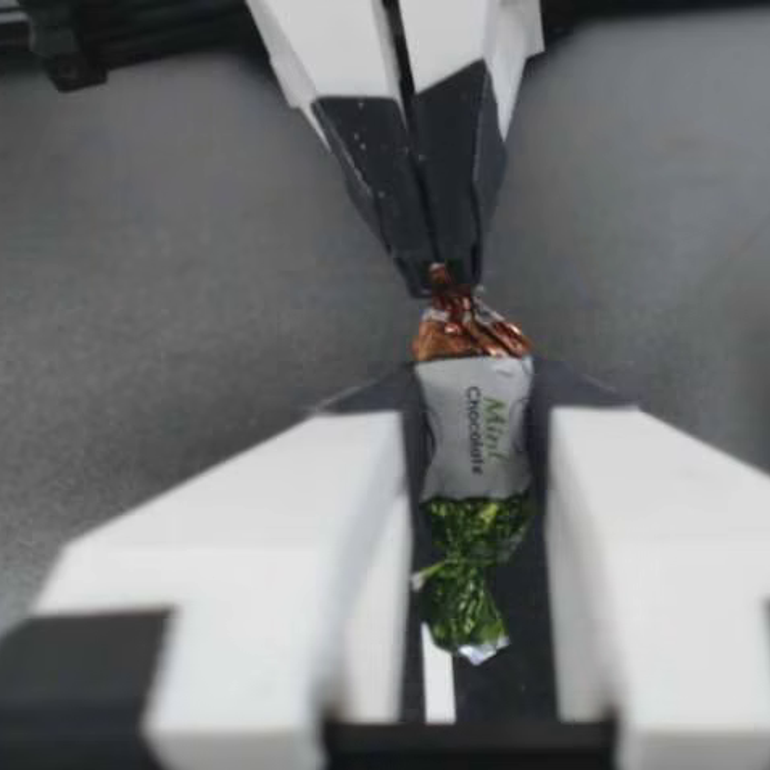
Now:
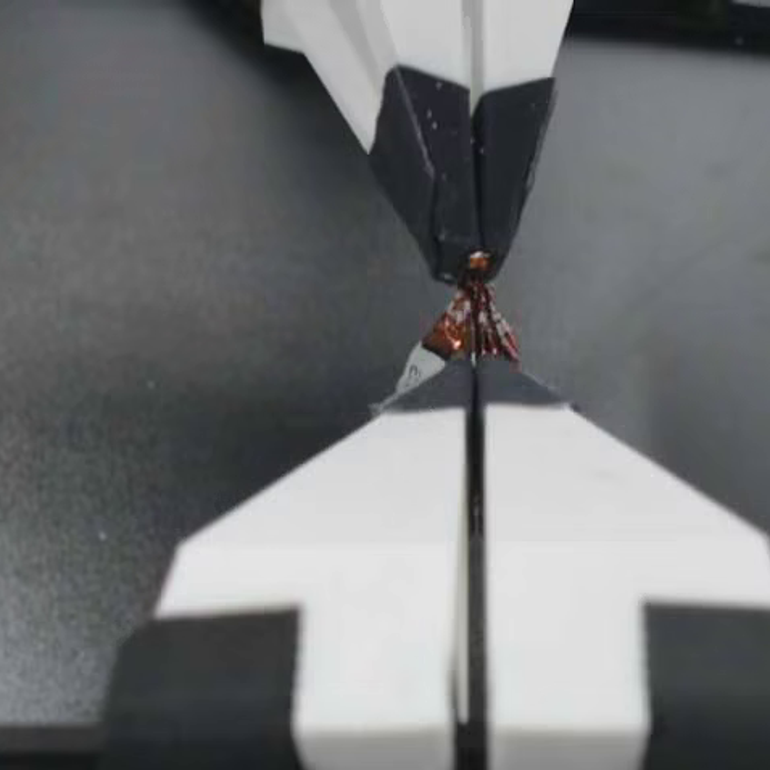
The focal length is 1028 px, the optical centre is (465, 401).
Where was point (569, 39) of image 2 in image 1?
[612, 22]
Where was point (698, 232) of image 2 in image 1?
out of view
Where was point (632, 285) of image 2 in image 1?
[709, 253]
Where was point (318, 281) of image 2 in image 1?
[396, 298]
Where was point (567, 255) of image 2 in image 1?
[639, 233]
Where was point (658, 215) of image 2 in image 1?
[726, 178]
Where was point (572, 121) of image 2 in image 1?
[626, 101]
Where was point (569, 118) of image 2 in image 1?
[622, 99]
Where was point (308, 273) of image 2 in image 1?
[386, 292]
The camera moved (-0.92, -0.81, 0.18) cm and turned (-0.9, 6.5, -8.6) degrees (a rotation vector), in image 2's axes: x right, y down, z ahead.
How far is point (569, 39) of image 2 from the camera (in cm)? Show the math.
Same point in image 1: (612, 22)
Lens distortion: small
With the camera's turn undone = (612, 22) rotated by (0.9, -6.5, 8.6) degrees = (551, 26)
Shift in x = 551 - 569 = -18 px
Pixels from centre = 551 - 465 = 86 px
Depth = (focal length * move right - pixels from centre * move ahead) / shift = (1028 * (-0.92) - 86 * 0.18) / (-18) = (-945.76 - 15.48) / (-18) = -961.24 / (-18) = 53.4 cm
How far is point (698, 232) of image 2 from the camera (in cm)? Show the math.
Same point in image 1: out of view, so can't triangulate
Estimated depth ~ 47.6 cm
